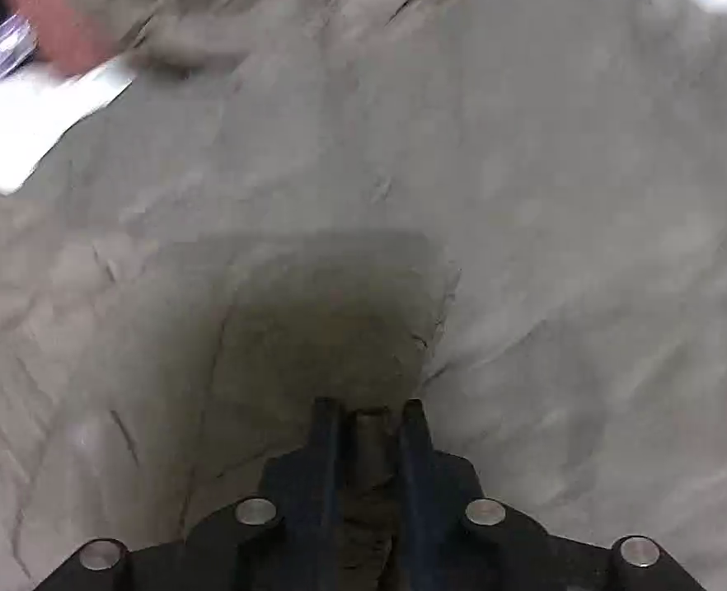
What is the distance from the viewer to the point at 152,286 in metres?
0.211

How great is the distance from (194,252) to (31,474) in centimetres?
12.8

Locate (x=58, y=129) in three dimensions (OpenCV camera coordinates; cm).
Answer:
(-24.2, -12.9, 33.3)

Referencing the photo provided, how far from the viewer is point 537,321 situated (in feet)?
0.564

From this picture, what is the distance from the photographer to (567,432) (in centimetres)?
14.9

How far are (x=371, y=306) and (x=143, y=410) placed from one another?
0.323ft

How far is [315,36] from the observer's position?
0.833 ft

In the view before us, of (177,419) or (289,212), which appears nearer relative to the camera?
(177,419)

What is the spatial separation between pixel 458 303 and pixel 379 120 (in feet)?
0.318

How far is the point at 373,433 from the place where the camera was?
0.399 feet

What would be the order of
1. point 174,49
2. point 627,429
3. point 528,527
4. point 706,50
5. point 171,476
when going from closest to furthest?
1. point 528,527
2. point 627,429
3. point 171,476
4. point 706,50
5. point 174,49

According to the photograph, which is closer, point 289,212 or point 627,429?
point 627,429

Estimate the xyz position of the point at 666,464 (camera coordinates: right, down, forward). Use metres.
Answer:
(0.095, 0.054, 0.132)

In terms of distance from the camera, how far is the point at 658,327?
0.512ft

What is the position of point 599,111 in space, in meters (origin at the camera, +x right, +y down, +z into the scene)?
(0.105, -0.081, 0.198)

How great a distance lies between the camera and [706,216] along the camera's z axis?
0.168 metres

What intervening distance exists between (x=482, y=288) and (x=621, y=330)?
0.176ft

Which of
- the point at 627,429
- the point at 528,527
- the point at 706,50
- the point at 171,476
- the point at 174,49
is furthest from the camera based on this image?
the point at 174,49

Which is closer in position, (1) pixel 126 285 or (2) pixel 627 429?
(2) pixel 627 429

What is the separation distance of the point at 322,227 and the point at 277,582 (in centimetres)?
15.6

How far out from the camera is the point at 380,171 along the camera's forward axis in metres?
0.214

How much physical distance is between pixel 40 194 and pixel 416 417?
10.94 inches

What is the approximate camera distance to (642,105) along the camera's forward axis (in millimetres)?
194
